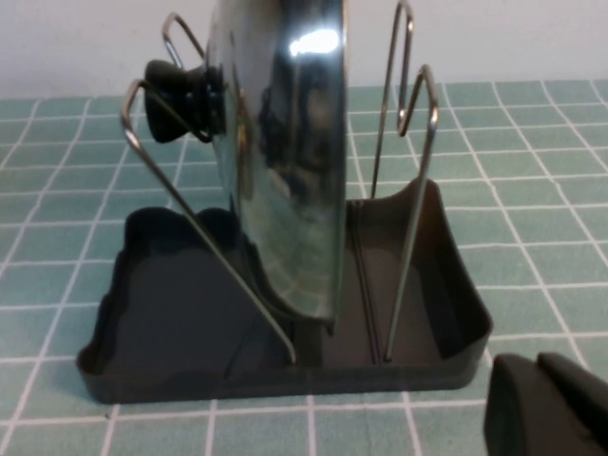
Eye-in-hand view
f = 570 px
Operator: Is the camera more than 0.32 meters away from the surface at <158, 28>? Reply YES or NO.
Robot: YES
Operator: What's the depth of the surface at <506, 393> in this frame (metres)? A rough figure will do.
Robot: about 0.10 meters
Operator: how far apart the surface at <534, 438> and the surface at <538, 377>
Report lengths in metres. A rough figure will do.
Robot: about 0.02 meters
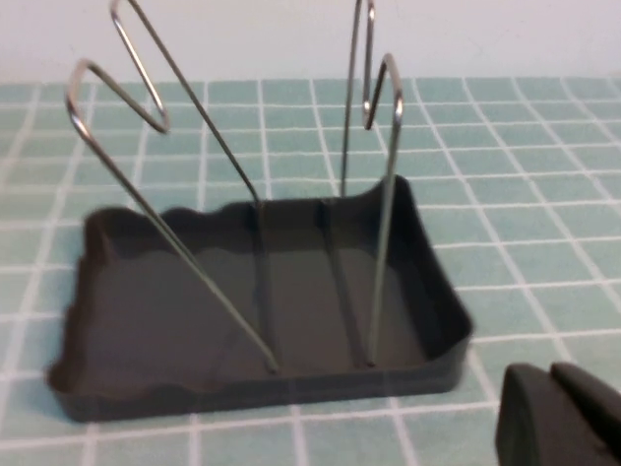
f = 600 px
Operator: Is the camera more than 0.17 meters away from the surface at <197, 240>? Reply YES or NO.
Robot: YES
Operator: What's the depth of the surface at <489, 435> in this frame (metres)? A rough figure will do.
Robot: about 0.33 meters
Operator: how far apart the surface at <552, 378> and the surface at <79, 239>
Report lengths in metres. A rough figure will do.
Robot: about 0.36 meters
